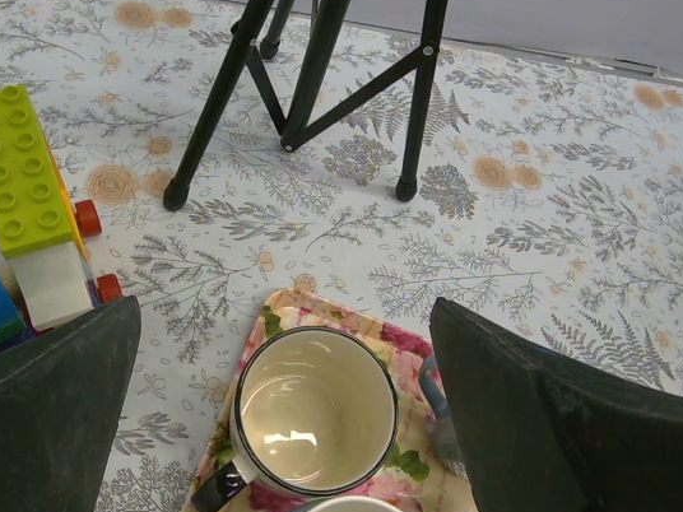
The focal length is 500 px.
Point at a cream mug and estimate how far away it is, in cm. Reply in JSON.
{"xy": [314, 414], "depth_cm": 34.4}
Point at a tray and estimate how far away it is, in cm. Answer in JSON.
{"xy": [412, 482], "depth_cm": 34.1}
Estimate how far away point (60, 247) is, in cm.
26.0
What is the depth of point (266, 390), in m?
0.346
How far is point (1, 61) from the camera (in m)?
0.435
